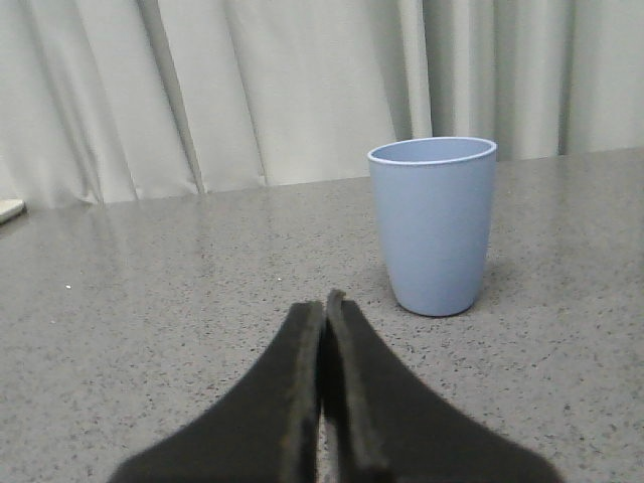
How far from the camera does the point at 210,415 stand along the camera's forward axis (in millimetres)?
70

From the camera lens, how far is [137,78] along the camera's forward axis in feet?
2.107

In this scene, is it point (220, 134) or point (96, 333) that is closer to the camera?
point (96, 333)

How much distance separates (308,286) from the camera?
0.385 metres

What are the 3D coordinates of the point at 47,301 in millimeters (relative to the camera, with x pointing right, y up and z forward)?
(-225, -67, 407)

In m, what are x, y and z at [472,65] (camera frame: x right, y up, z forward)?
(0.200, 0.205, 0.663)

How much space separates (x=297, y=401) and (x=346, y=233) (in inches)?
16.22

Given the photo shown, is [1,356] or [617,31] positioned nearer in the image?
[1,356]

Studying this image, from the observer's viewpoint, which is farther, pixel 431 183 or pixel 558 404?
pixel 431 183

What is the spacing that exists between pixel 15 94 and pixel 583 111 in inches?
30.51

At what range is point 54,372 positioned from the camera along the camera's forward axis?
1.002 feet

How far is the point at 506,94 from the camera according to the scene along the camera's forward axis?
2.293ft

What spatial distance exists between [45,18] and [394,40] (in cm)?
45.1

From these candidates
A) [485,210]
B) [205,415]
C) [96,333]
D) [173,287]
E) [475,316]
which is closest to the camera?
[205,415]

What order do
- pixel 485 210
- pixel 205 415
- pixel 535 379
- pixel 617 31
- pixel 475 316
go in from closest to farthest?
1. pixel 205 415
2. pixel 535 379
3. pixel 485 210
4. pixel 475 316
5. pixel 617 31

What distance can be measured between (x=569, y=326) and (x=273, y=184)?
0.476 m

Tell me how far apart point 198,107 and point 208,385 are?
0.457 meters

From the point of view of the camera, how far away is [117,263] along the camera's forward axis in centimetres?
47.4

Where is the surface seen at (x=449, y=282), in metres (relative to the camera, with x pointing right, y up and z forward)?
(0.079, -0.039, 0.308)

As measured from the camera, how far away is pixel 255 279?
40.7 centimetres

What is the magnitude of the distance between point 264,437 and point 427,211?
0.235 meters

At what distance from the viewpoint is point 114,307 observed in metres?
0.385

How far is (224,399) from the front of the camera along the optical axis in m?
0.075
